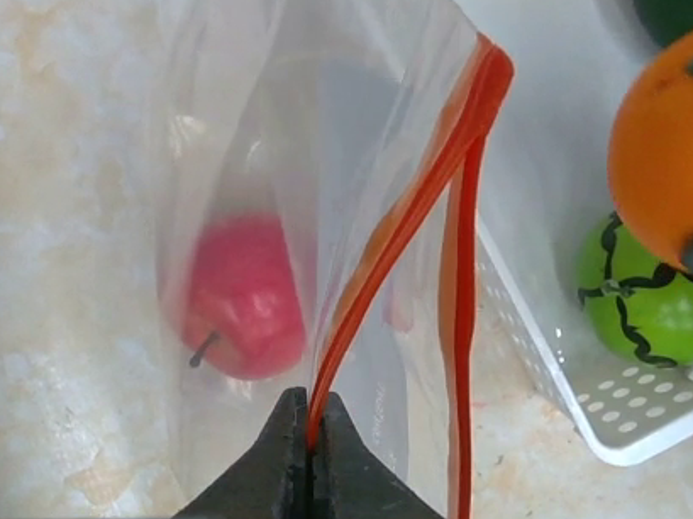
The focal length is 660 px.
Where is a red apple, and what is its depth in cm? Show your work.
Pixel: (243, 324)
Opposite edges: (219, 223), (253, 379)
Apparent size = √((253 − 219)² + (379 − 223)²) = 160 px
Real size ≈ 7.7 cm
Depth = focal length × real size ÷ apparent size = 660 × 7.7 ÷ 160 = 31.8 cm
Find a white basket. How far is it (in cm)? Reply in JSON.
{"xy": [556, 9], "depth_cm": 35.0}
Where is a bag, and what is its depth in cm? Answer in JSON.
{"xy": [332, 94], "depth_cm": 33.9}
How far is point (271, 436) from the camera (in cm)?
11.5
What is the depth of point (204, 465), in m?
0.377
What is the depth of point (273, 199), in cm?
33.9
